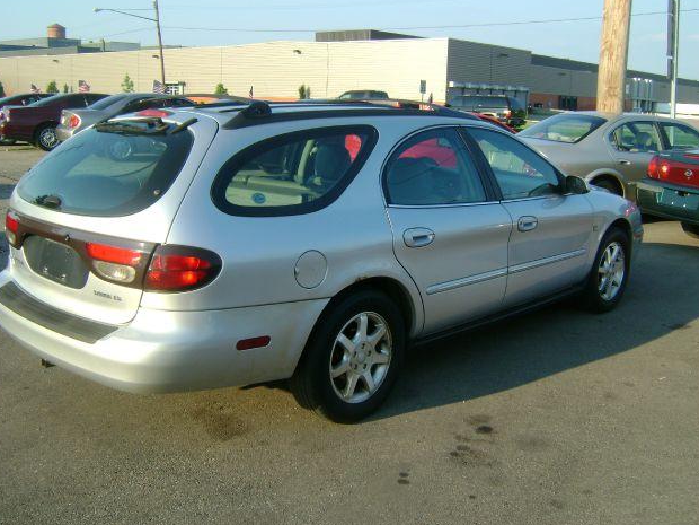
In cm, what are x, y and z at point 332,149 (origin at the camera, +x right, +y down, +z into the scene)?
(-9, -60, 387)

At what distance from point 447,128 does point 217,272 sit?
1.99 m

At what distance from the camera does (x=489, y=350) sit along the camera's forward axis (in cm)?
508

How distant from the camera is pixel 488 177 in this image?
182 inches

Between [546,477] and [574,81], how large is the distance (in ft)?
258

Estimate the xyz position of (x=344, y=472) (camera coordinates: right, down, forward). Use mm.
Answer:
(-24, 981, 3422)

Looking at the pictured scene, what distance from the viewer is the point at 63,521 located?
299 centimetres

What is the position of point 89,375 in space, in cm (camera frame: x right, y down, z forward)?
(-117, 51, 330)

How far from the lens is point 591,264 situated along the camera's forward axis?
557cm

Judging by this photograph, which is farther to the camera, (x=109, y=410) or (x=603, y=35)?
(x=603, y=35)

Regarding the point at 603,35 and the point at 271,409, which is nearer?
the point at 271,409

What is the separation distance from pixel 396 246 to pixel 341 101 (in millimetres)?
1334

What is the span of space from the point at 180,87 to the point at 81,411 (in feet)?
217

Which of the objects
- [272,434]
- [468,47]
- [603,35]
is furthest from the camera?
[468,47]

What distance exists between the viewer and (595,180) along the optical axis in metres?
9.76

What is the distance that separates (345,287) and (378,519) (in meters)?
1.12

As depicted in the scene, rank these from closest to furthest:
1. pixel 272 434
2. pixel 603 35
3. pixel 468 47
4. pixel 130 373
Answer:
1. pixel 130 373
2. pixel 272 434
3. pixel 603 35
4. pixel 468 47

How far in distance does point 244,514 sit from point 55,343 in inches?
46.8

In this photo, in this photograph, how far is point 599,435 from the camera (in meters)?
3.86

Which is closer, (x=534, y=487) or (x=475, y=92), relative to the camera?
(x=534, y=487)

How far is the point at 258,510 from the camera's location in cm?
310

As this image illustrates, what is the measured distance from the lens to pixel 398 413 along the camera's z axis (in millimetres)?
4048

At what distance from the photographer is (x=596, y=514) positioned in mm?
3140
